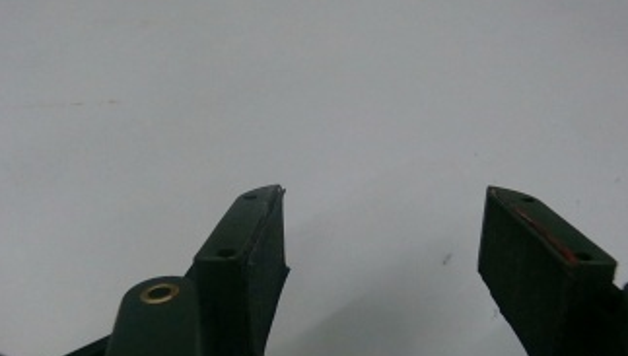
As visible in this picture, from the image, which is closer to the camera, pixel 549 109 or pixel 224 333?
pixel 224 333

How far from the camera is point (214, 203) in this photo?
0.152m

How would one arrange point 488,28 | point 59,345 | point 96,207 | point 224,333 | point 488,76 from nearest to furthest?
point 224,333 < point 59,345 < point 96,207 < point 488,76 < point 488,28

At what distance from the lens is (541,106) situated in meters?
0.194

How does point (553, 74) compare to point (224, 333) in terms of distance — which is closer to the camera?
point (224, 333)

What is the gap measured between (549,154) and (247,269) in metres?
0.150

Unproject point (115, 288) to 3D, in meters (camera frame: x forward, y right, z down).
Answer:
(0.130, -0.060, 0.034)

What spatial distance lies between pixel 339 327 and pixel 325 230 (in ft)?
0.115

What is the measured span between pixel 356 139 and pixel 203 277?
116 mm

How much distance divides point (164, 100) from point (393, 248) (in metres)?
0.121

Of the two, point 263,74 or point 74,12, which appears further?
point 74,12

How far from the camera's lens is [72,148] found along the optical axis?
17.1 centimetres

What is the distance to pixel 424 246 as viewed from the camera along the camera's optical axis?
0.140 m

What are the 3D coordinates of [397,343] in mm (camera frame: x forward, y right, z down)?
(117, 24, 47)

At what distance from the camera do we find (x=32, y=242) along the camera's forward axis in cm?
14.1

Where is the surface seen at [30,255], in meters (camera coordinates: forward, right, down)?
(0.137, -0.089, 0.025)

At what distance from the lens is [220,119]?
184mm

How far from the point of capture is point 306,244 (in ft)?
0.462

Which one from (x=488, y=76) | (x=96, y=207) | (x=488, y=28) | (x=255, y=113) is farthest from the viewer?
(x=488, y=28)

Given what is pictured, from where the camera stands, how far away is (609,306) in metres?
0.066

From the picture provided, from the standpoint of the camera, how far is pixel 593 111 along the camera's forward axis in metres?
0.191

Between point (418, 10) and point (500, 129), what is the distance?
4.39 inches

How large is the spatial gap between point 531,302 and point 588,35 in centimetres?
23.0
